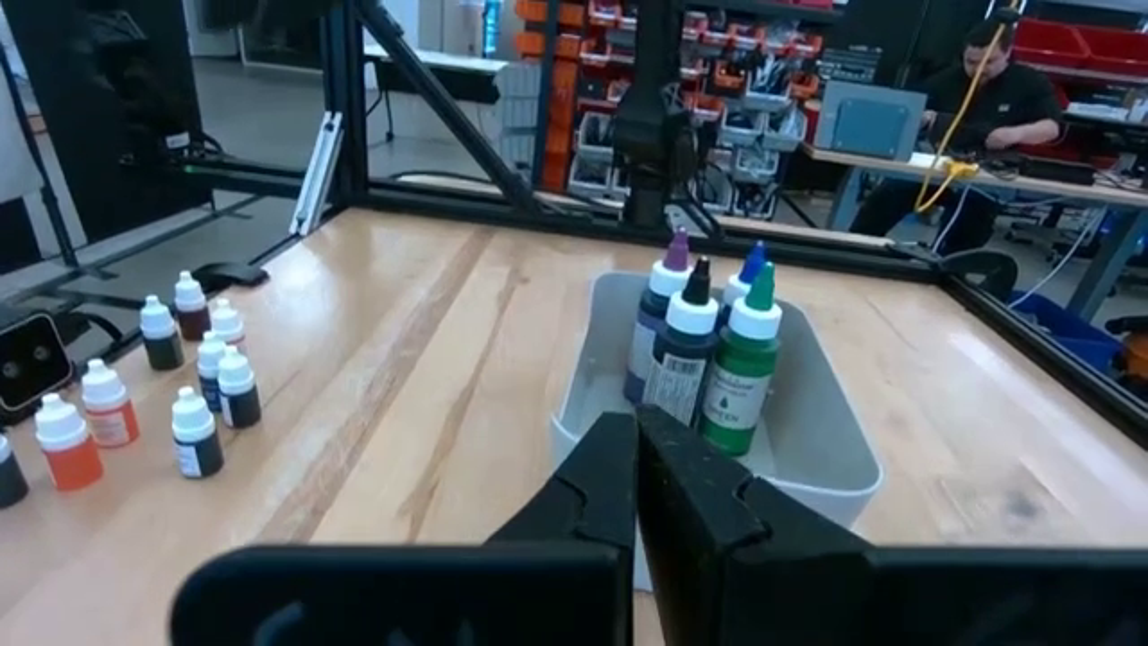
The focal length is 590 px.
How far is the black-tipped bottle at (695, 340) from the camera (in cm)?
34.2
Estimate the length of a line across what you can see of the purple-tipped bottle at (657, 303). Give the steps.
Physical size ≈ 11.3 cm
Edges: (624, 389), (685, 234)
Apparent size = √((685 - 624)² + (389 - 234)²) = 167 px
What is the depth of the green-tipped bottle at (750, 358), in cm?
33.4
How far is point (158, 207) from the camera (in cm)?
256.0
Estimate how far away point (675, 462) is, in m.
0.08
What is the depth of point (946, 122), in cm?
213.1
